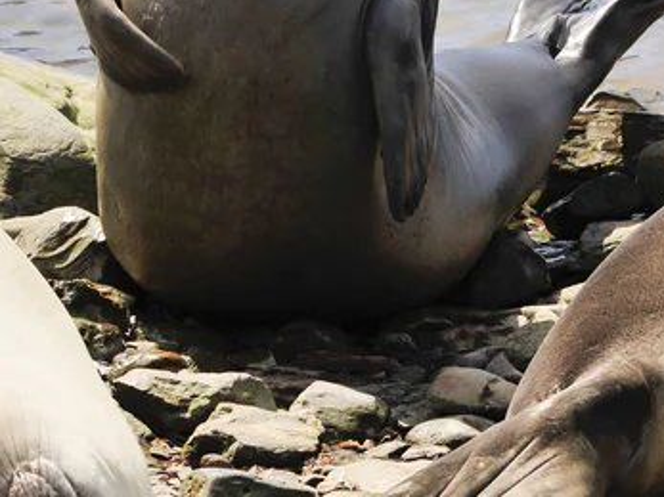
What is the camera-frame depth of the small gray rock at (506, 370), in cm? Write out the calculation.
Edge pixels: (490, 359), (522, 375)
Real size across the line of sight ≈ 7.0 cm
Apparent size = √((522 - 490)² + (375 - 359)²) = 36 px
Focal length ≈ 5430 px
Distance = focal length · real size / apparent size = 5430 · 7.0 / 36 = 1055.8 cm
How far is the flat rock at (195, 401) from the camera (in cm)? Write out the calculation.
Edge pixels: (116, 400), (276, 404)
Real size across the line of sight ≈ 28.6 cm
Apparent size = √((276 - 116)² + (404 - 400)²) = 160 px
Distance = focal length · real size / apparent size = 5430 · 28.6 / 160 = 970.6 cm
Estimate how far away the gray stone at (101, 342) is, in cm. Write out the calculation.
Edge pixels: (73, 319), (123, 348)
Real size across the line of sight ≈ 11.3 cm
Apparent size = √((123 - 73)² + (348 - 319)²) = 58 px
Distance = focal length · real size / apparent size = 5430 · 11.3 / 58 = 1057.9 cm
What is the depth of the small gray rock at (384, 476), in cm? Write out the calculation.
Edge pixels: (356, 463), (428, 463)
Real size across the line of sight ≈ 12.2 cm
Apparent size = 428 - 356 = 72 px
Distance = focal length · real size / apparent size = 5430 · 12.2 / 72 = 920.1 cm
